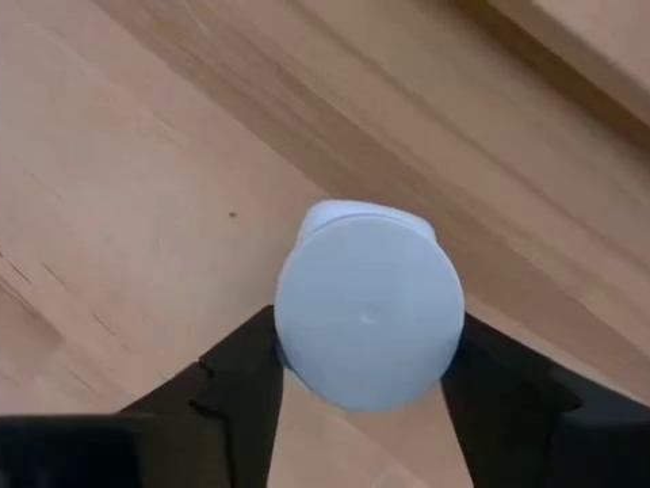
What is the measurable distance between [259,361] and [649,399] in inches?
6.73

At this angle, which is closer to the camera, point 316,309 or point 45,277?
point 316,309

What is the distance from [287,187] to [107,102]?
8.1 centimetres

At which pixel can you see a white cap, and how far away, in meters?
[367, 324], 0.089 meters

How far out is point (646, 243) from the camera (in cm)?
17.0

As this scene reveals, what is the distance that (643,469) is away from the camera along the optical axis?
0.045 meters

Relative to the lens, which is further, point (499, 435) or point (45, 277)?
point (45, 277)

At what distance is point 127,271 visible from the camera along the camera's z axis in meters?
0.173

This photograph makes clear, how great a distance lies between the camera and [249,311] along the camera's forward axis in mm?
172

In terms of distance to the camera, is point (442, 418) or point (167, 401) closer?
point (167, 401)

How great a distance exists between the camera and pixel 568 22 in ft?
0.426

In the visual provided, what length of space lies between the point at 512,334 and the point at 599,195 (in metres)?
0.064

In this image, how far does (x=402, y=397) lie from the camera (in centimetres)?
9.1

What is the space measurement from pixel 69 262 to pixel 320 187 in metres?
0.105

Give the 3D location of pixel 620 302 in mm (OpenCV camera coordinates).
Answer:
(116, 23, 170)

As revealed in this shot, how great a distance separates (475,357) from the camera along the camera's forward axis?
82mm

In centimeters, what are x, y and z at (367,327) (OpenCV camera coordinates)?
(0.9, 1.7, 8.9)

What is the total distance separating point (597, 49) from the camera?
0.130 metres
